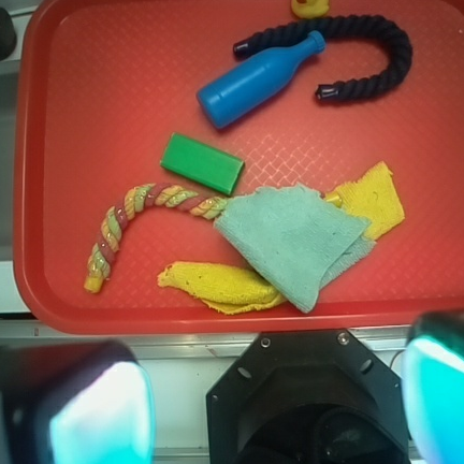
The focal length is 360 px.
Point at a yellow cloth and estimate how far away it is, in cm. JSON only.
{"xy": [222, 285], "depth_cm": 27.4}
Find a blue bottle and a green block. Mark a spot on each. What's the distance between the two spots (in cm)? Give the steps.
Blue bottle: at (256, 77), depth ≈ 27.4 cm
Green block: at (202, 162), depth ≈ 28.1 cm
Offset across the image ≈ 7.8 cm
Depth offset = 28.1 - 27.4 = 0.7 cm
Distance = sqrt(offset across the image^2 + depth offset^2) = sqrt(7.8^2 + 0.7^2) = 7.8 cm
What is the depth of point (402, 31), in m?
0.29
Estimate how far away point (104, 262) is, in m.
0.28
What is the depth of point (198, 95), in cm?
27.4
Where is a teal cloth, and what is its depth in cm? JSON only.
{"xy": [291, 241], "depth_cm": 26.0}
